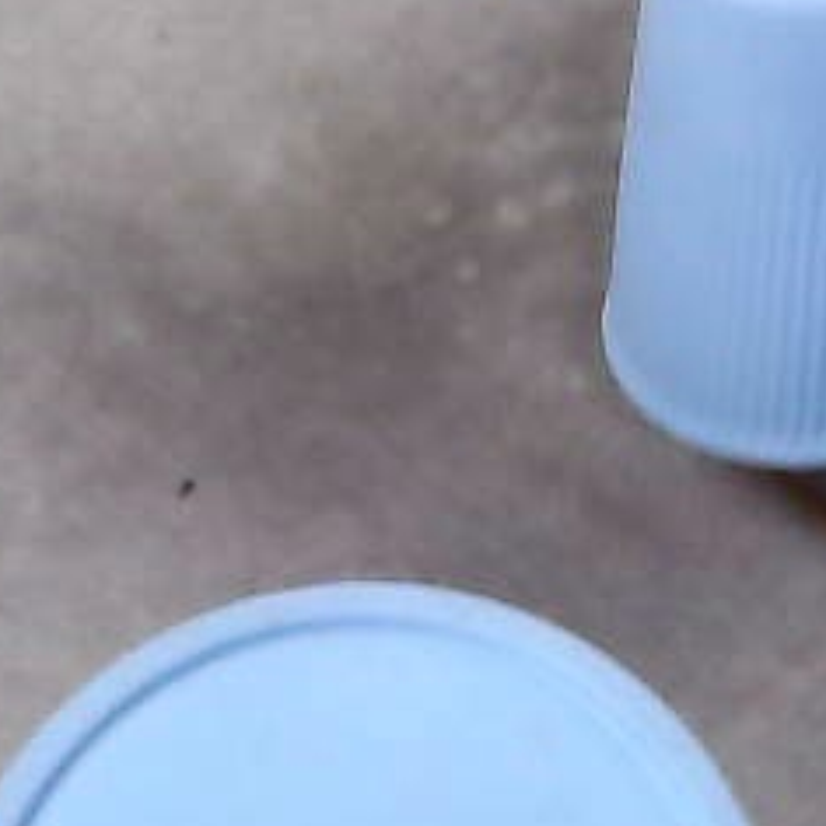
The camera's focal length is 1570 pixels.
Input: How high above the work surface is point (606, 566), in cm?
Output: 0.0 centimeters
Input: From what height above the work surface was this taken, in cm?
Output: 31.8 centimeters
